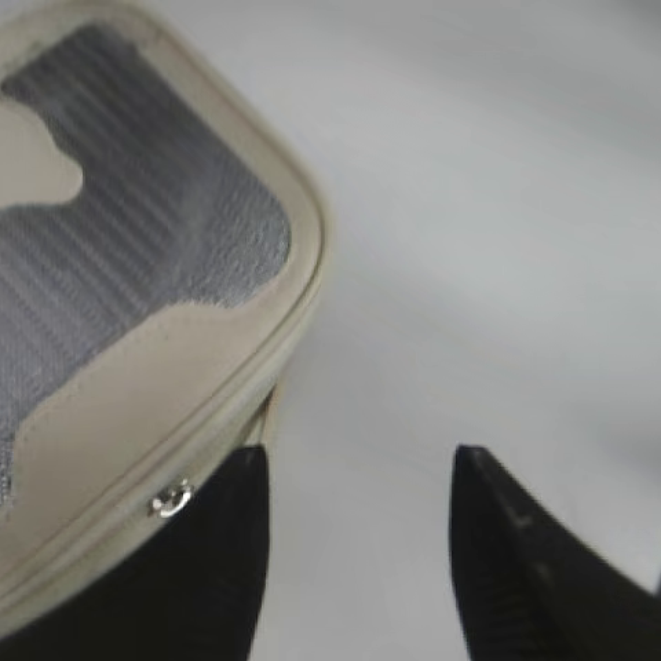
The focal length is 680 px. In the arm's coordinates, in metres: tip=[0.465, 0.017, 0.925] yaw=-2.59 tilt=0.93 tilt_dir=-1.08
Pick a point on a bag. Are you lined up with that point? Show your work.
Bag: pixel (116, 240)
Going straight down, the gripper lands at: (310, 636)
Error right in the picture ≈ -0.069 m
Error up in the picture ≈ 0.090 m
Picture right, in the arm's axes = (cos(yaw), sin(yaw)) = (cos(-2.59), sin(-2.59)) = (-0.852, -0.524)
Picture up, in the arm's axes = (-sin(yaw), cos(yaw)) = (0.524, -0.852)
Move = error right × picture right + error up × picture up = -0.069 × (-0.852, -0.524) + 0.090 × (0.524, -0.852) = (0.106, -0.041) m
New position = tip + move = (0.465, 0.017) + (0.106, -0.041) = (0.571, -0.024) m
Distance to move = √(0.106² + (-0.041)²) = 0.114 m
Lined up (within 0.02 m)? 0.114 ≥ 0.02, so no
